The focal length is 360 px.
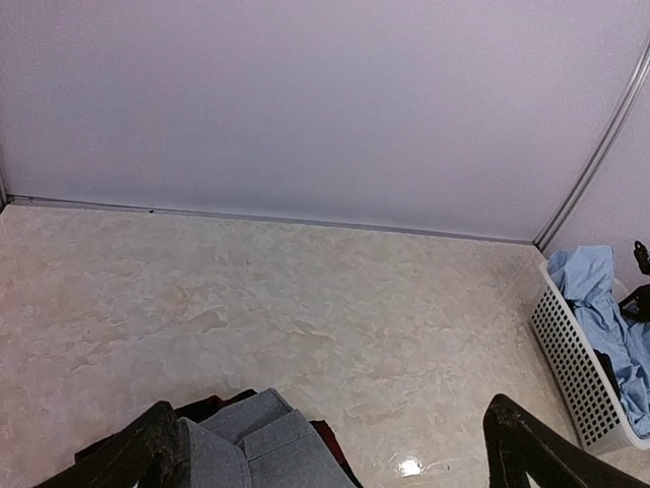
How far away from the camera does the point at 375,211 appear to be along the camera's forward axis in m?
0.640

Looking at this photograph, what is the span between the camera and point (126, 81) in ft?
1.257

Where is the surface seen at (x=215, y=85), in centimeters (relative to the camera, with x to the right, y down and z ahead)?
(-14.5, -20.8, 42.5)

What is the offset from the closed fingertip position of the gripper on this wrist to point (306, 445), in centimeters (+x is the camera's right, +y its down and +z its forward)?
(-1.6, 9.9, 14.5)

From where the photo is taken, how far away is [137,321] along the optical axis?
34.5cm

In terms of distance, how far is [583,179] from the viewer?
730 millimetres

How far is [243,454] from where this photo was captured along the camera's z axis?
22.2 cm

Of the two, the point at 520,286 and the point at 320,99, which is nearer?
the point at 320,99

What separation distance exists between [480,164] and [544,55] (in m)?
0.248

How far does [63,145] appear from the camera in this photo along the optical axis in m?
0.406

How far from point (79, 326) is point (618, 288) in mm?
937

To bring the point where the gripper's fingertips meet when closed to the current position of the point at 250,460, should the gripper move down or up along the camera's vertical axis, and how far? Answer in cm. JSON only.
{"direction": "down", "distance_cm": 10.1}

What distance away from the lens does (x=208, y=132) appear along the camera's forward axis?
46.6 cm

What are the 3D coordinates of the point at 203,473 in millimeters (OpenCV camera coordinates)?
(-78, 146, 189)

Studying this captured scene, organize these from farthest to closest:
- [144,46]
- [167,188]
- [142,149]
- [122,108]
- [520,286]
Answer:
[520,286]
[167,188]
[142,149]
[122,108]
[144,46]

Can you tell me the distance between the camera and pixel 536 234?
0.838 m

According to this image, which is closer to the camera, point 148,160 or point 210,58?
point 210,58

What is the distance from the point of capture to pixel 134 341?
12.84 inches

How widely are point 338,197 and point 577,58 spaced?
1.821 ft

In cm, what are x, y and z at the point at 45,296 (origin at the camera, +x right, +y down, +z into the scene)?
(-31.9, 5.9, 31.8)

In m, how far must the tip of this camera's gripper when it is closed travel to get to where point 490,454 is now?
0.050

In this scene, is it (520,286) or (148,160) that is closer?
(148,160)

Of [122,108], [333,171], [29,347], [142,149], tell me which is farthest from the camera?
[333,171]

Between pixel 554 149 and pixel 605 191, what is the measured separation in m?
0.203

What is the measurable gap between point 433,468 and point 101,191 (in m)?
0.575

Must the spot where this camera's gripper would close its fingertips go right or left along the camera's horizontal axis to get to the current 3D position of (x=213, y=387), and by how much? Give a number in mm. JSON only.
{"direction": "left", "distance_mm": 110}

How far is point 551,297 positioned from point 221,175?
539mm
